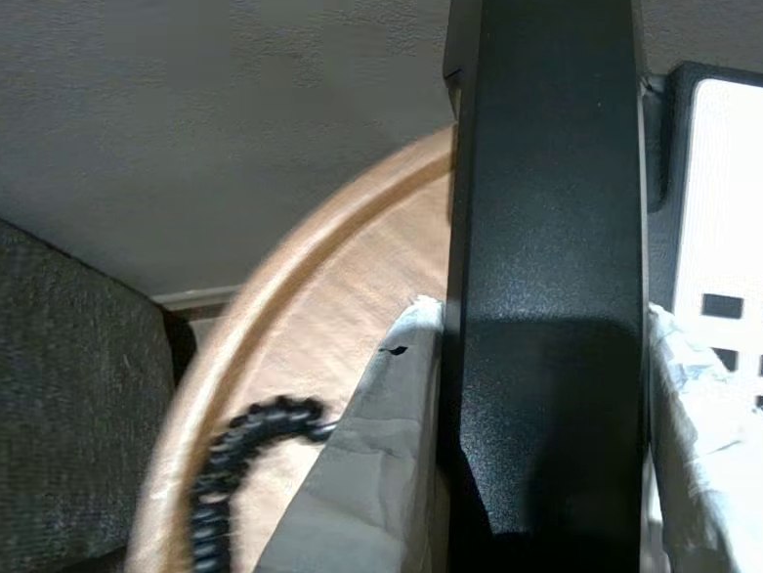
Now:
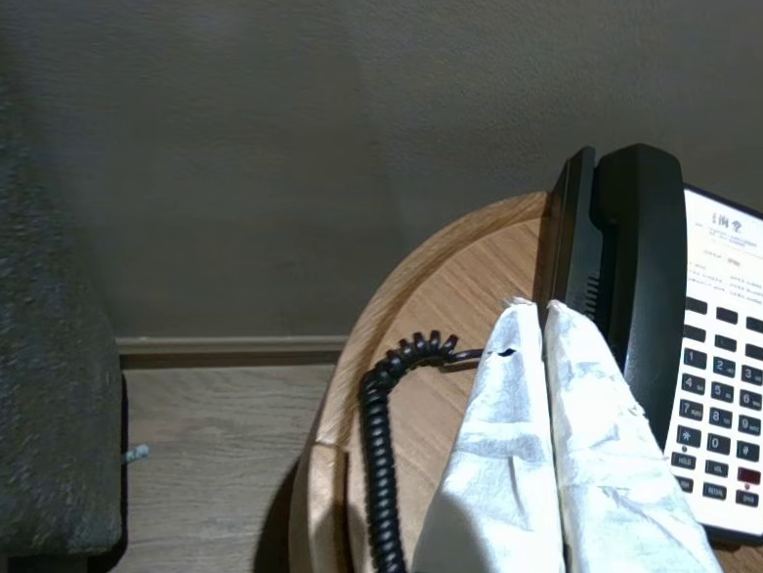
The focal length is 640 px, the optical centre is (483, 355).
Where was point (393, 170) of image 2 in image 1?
[325, 91]
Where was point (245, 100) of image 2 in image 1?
[53, 50]
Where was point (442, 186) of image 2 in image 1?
[406, 95]
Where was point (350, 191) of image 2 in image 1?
[286, 126]
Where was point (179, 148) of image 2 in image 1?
[31, 124]
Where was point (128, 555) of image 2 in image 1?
hidden
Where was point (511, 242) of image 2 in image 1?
[427, 214]
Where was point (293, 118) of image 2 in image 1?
[138, 58]
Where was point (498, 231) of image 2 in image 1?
[405, 198]
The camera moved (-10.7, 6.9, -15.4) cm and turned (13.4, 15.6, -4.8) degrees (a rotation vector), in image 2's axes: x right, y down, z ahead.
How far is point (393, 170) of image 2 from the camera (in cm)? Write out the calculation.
Same point in image 1: (325, 91)
Lens distortion: small
Corrected for the turn = (325, 91) rotated by (-13.4, -15.6, 4.8) degrees = (159, 216)
Disparity in x = 159 - 393 = -234 px
Pixels from centre = 159 - 483 = -324 px
Depth = (focal length * move right - pixels from centre * move ahead) / disparity = (640 * (-10.7) - (-324) * (-15.4)) / (-234) = (-6848 - 4989.6) / (-234) = -11837.6 / (-234) = 50.6 cm
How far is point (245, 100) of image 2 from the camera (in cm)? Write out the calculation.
Same point in image 1: (53, 50)
Lens distortion: small
Corrected for the turn = (53, 50) rotated by (-13.4, -15.6, 4.8) degrees = (-170, 121)
Disparity in x = -170 - 245 = -415 px
Pixels from centre = -170 - 483 = -653 px
Depth = (focal length * move right - pixels from centre * move ahead) / disparity = (640 * (-10.7) - (-653) * (-15.4)) / (-415) = (-6848 - 10056.2) / (-415) = -16904.2 / (-415) = 40.7 cm
